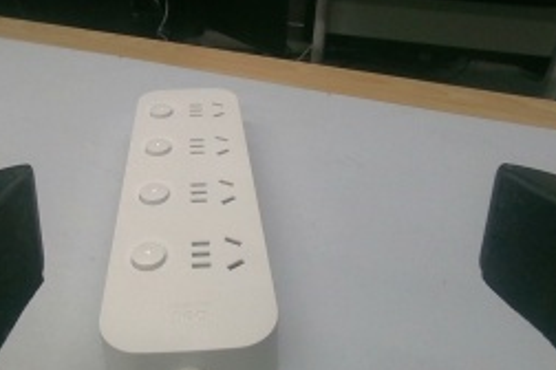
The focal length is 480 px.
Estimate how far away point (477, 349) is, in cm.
20.1
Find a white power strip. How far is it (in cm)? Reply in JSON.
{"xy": [188, 316], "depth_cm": 17.9}
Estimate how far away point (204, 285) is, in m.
0.192
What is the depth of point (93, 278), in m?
0.235
